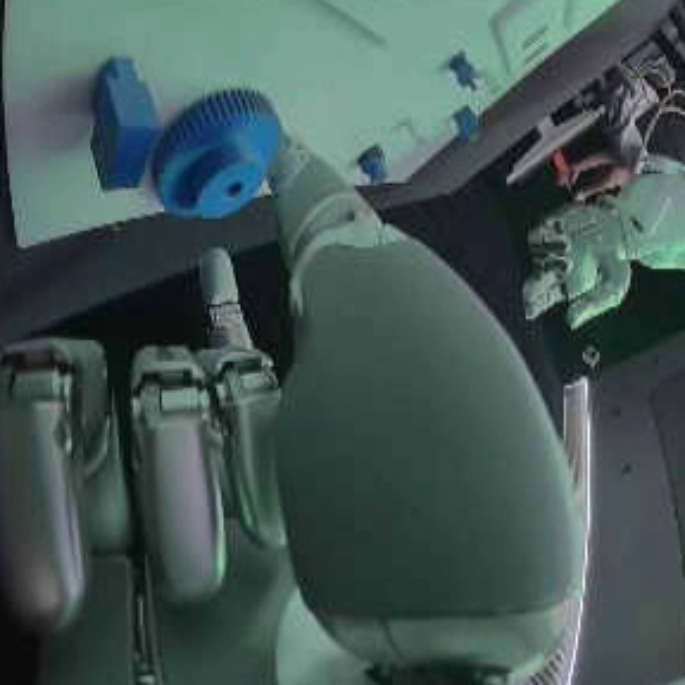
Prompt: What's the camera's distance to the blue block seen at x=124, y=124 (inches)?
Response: about 2.3 inches

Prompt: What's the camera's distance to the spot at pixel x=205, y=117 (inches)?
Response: about 3.8 inches

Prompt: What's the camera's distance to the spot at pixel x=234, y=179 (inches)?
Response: about 4.7 inches

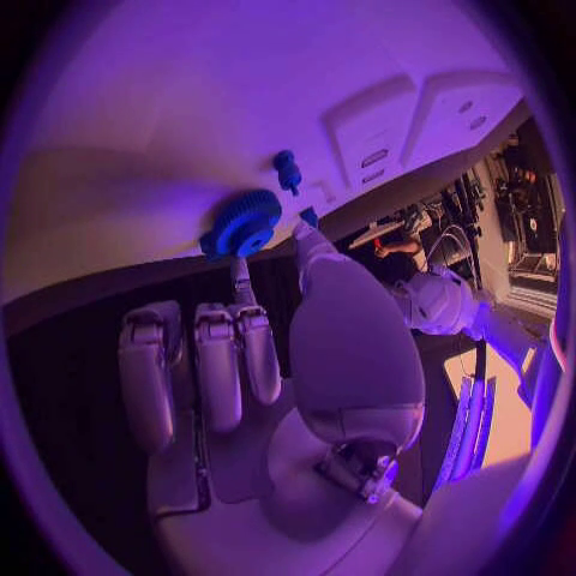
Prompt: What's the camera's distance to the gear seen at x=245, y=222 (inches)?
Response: about 4.5 inches

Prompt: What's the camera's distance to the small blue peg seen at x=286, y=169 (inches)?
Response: about 3.3 inches

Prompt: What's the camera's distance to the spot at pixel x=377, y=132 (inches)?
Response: about 2.9 inches

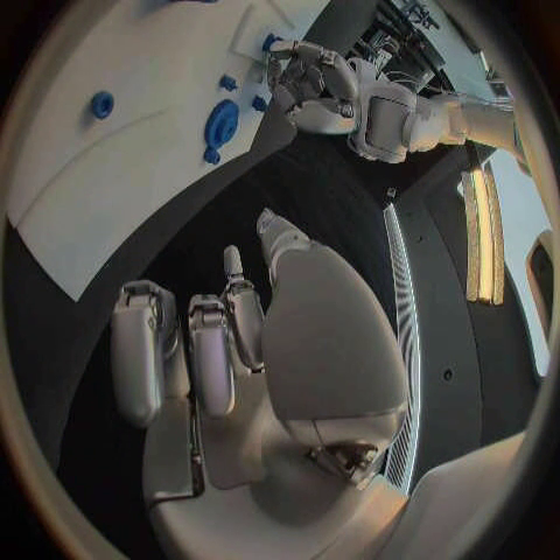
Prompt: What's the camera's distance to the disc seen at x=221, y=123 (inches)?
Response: about 6.5 inches

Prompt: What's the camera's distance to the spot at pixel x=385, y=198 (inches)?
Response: about 90.0 inches

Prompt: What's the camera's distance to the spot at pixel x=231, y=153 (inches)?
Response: about 10.9 inches

